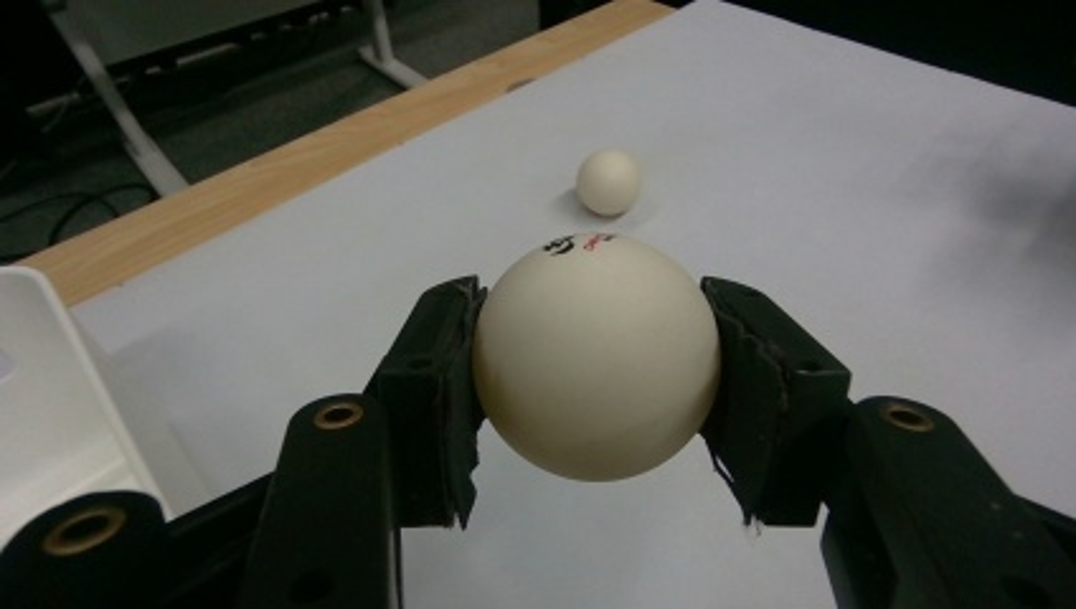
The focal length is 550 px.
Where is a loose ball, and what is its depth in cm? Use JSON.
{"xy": [605, 178], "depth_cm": 32.9}
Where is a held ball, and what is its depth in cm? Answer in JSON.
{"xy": [597, 356], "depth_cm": 6.9}
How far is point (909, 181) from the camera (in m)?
0.376
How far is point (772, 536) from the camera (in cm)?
22.1
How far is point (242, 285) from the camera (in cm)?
31.5
